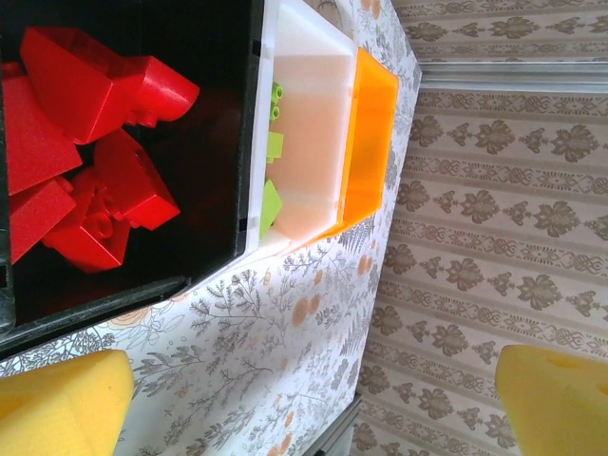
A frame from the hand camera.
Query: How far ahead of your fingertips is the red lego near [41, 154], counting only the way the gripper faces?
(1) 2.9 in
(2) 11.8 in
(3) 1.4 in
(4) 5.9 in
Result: (1) 2.9 in
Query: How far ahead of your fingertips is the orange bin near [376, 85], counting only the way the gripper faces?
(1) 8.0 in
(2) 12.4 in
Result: (2) 12.4 in
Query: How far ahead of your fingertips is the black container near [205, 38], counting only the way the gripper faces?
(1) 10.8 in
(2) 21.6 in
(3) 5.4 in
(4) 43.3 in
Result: (3) 5.4 in
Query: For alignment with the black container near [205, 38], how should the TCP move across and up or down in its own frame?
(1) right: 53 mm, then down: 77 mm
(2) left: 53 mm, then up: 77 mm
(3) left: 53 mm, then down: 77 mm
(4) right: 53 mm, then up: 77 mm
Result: (2) left: 53 mm, then up: 77 mm
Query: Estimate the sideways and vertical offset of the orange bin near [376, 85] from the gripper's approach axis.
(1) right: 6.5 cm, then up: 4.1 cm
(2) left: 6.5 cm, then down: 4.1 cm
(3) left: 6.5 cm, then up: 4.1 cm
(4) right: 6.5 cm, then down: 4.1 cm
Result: (1) right: 6.5 cm, then up: 4.1 cm
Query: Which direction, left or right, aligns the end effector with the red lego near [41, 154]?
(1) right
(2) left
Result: (2) left
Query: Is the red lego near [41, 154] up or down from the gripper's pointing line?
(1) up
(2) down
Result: (1) up
